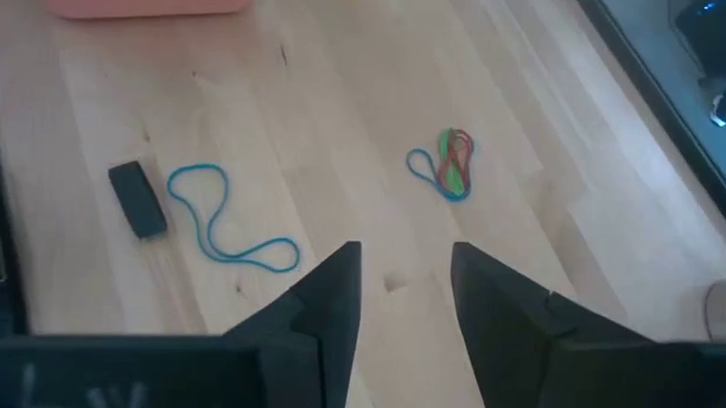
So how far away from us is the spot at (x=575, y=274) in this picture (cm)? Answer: 39.0
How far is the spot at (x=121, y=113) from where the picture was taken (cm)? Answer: 31.6
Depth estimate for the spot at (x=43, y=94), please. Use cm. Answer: 30.4
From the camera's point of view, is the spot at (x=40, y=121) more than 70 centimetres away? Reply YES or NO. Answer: NO
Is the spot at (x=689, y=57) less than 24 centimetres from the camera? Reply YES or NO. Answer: NO
